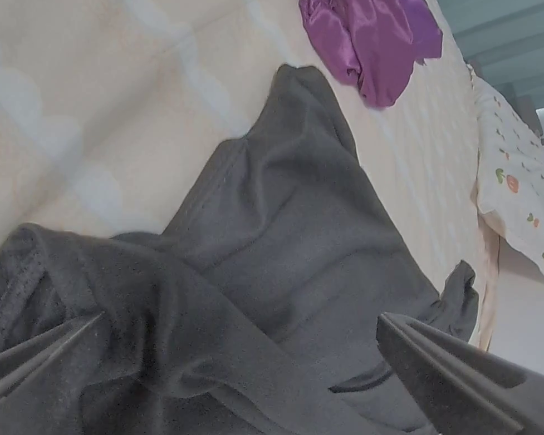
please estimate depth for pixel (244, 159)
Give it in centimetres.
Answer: Roughly 14.0 centimetres
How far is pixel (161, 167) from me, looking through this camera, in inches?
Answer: Roughly 4.8 inches
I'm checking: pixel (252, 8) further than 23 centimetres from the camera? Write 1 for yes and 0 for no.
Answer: 0
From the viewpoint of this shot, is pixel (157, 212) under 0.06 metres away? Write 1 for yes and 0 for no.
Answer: 0
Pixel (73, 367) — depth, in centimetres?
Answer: Roughly 6.8 centimetres
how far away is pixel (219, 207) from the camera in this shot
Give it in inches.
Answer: Roughly 5.1 inches
